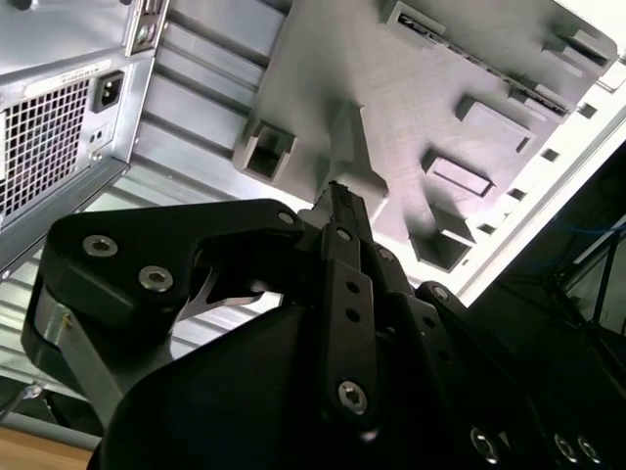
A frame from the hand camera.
Camera-to-spot at (52, 200) range (cm)? Roughly is fine. 25
Report the depth value at the spot at (409, 177). Give it in cm. Roughly is fine. 32
Does the spot at (173, 390) or the spot at (140, 25) sit farther from the camera? spot at (140, 25)
Find the difference in distance from the camera, the spot at (607, 238) versus the spot at (346, 236). Give it in cm. Roughly is fine. 98
Quick sanity check: the spot at (358, 285) more than 20 centimeters out from the camera? (yes/no) No.
